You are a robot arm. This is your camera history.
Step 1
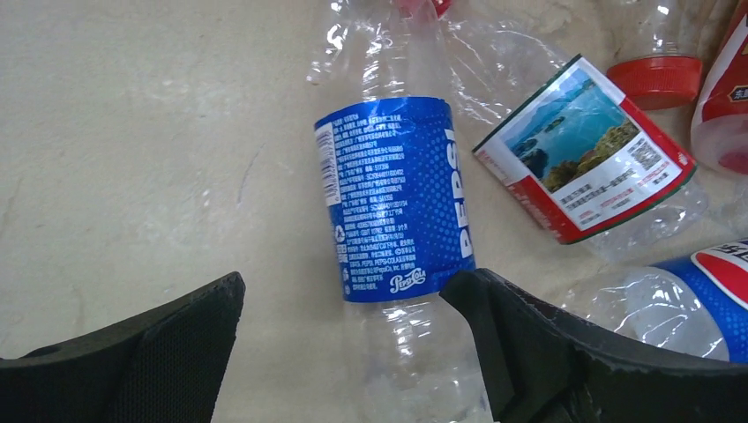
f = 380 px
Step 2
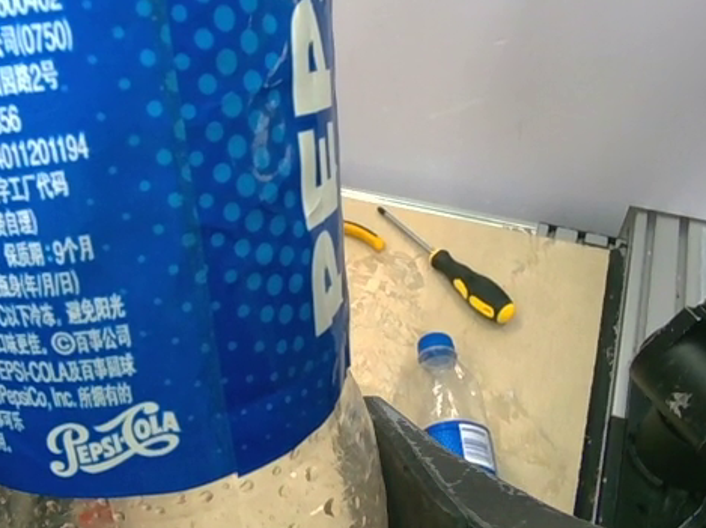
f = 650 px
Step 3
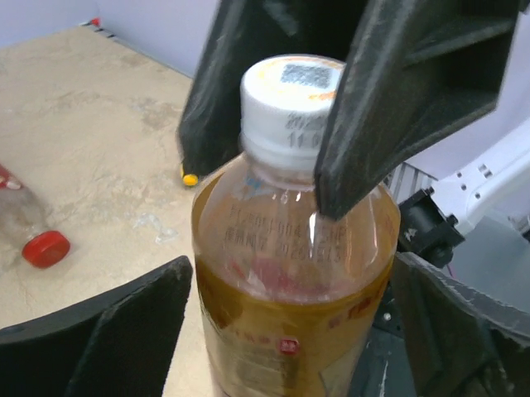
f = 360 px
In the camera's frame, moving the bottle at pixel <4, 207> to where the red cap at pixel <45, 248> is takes 4.6 cm to the right, 4.3 cm down and 0.3 cm back.
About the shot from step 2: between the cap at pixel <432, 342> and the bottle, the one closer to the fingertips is the bottle.
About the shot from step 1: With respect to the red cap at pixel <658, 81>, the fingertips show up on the left side of the frame.
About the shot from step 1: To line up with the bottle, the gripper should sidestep right.
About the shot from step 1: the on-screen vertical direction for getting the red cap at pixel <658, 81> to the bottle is down
